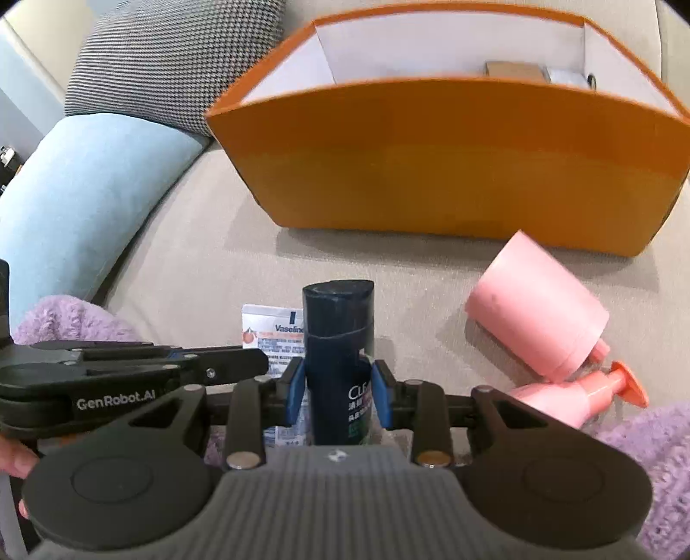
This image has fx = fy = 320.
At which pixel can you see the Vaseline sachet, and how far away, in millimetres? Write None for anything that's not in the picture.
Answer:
x=269, y=329, 194mm
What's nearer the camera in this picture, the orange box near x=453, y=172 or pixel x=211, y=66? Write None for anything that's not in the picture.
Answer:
orange box near x=453, y=172
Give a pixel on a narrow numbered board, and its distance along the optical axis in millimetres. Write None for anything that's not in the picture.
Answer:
None
